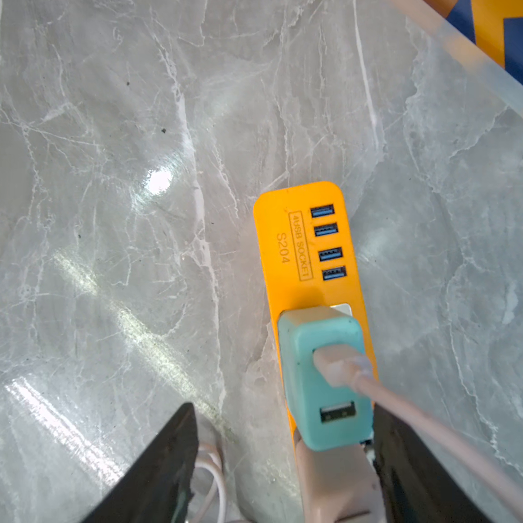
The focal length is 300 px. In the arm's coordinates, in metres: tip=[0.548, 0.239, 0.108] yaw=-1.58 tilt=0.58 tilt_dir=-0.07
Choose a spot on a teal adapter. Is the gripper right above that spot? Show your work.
Teal adapter: pixel (330, 413)
Going straight down, the gripper lands at: (287, 396)
Error right in the image: about 0.016 m
Error up in the image: about -0.005 m
Image right, in the arm's axes = (cos(yaw), sin(yaw)) = (cos(-1.58), sin(-1.58)) = (-0.009, -1.000)
Image up, in the arm's axes = (-sin(yaw), cos(yaw)) = (1.000, -0.009)
Move = error right * image right + error up * image up = 0.016 * (-0.009, -1.000) + (-0.005) * (1.000, -0.009) = (-0.005, -0.016) m
New position = tip + move = (0.548, 0.239) + (-0.005, -0.016) = (0.543, 0.223) m
Distance to move = sqrt((-0.005)^2 + (-0.016)^2) = 0.017 m
Lined up (within 0.02 m)? 0.017 < 0.02, so yes
